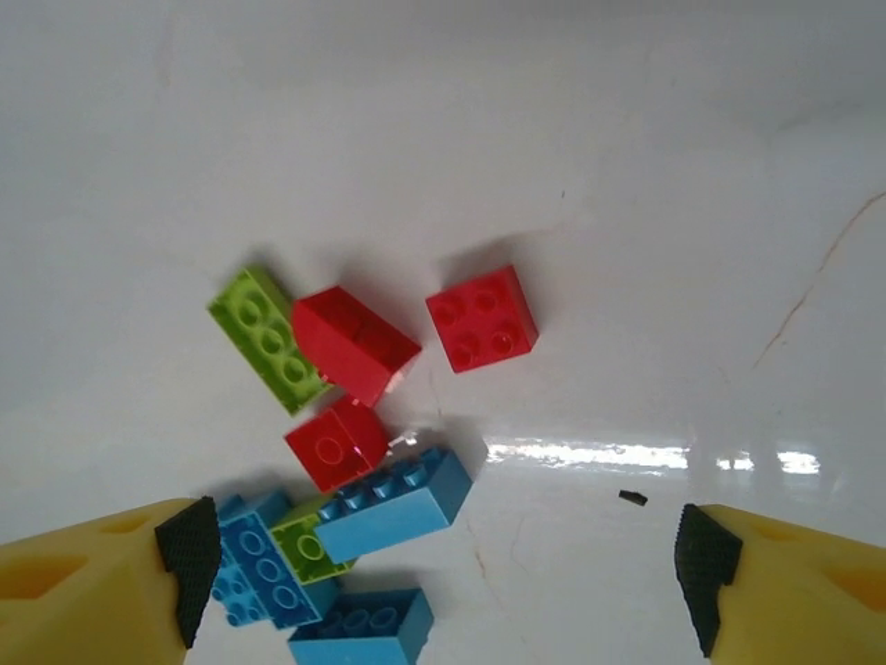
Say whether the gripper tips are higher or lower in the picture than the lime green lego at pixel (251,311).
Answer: Lower
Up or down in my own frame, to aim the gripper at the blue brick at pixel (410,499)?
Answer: Down
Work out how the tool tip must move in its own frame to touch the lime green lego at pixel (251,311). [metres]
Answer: Left 0.088 m; down 0.029 m; forward 0.153 m
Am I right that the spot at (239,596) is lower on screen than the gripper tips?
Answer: Yes
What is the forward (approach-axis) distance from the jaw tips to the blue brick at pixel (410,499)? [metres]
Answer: About 0.093 m
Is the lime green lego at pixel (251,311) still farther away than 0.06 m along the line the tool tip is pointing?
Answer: Yes
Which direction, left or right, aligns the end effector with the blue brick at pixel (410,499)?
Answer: Left
